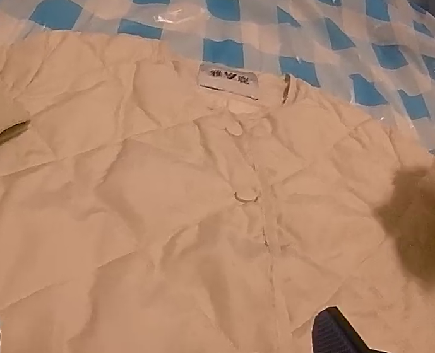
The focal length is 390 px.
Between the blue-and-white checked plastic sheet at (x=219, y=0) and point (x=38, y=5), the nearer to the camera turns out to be point (x=38, y=5).
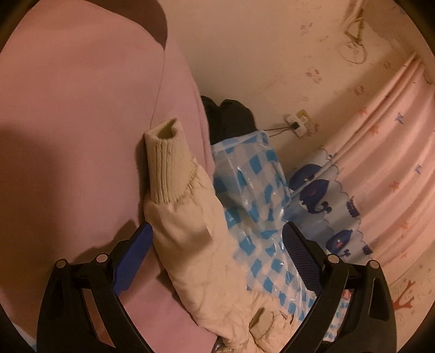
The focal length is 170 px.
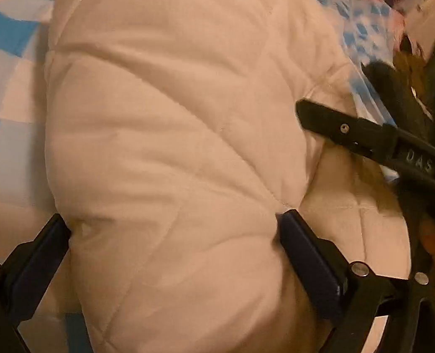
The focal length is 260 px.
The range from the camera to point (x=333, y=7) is 25.0 inches.
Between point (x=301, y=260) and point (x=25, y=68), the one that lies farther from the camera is point (x=25, y=68).
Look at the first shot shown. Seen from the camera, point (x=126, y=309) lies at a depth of 7.2 inches.
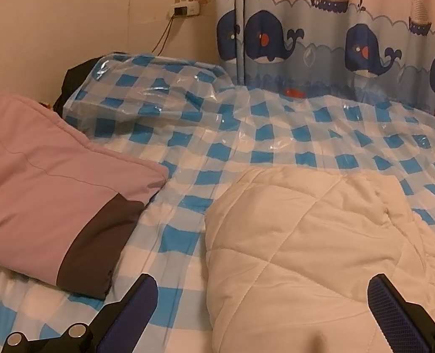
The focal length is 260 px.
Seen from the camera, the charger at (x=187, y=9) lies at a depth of 40.8 inches.
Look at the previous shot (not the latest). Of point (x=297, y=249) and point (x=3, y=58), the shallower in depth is point (x=297, y=249).
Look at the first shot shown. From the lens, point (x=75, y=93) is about 12.4 inches away.
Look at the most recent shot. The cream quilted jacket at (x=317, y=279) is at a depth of 6.8 inches.
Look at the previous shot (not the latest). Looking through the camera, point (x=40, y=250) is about 2.9 inches away.
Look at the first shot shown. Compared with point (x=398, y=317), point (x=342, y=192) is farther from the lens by 3.6 inches.
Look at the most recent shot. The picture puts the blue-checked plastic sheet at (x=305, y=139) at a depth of 27.2 inches.
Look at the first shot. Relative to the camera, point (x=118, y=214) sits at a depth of 9.3 inches.
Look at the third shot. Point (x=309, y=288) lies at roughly 3.6 inches from the camera.
